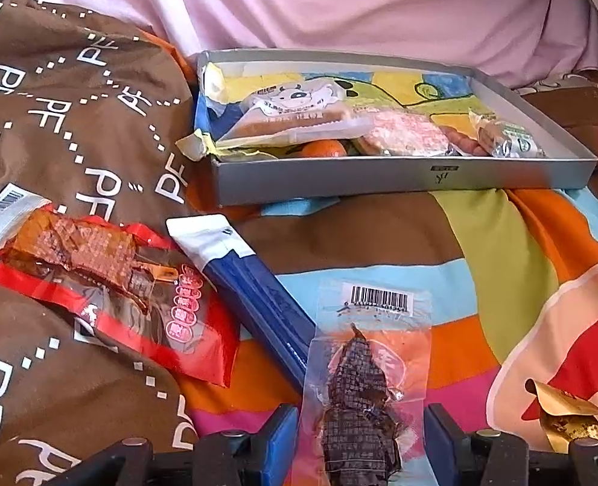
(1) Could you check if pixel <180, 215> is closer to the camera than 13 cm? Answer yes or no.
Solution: No.
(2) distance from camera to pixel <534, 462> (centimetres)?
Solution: Roughly 8.1 cm.
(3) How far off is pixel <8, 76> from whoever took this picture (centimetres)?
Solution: Somewhere near 26.9 cm.
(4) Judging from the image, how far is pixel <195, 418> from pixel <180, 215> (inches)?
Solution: About 5.6 in apart.
